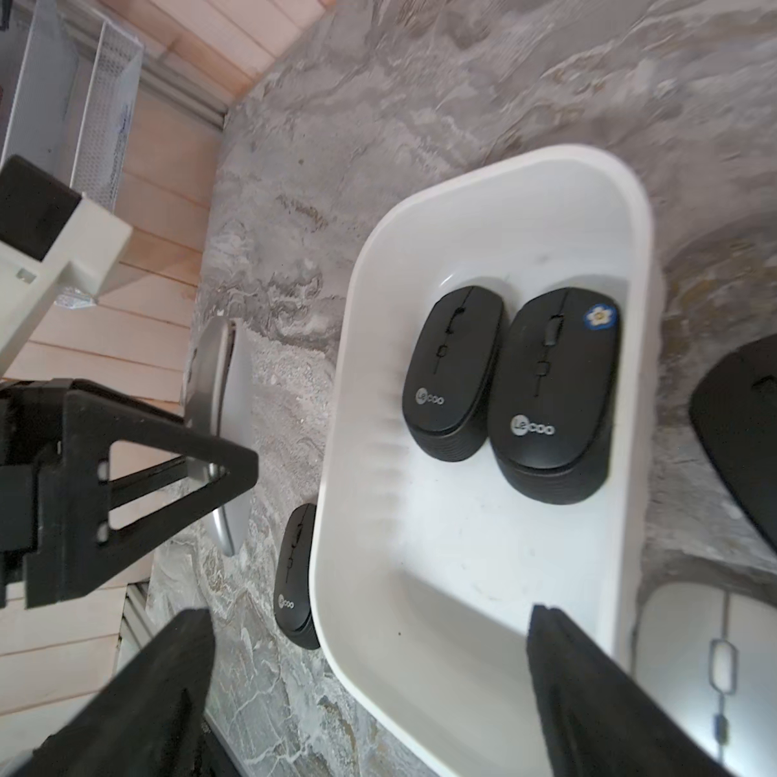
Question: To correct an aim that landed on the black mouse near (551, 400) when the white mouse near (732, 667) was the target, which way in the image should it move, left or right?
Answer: right

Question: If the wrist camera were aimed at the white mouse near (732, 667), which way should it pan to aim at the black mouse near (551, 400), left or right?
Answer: left

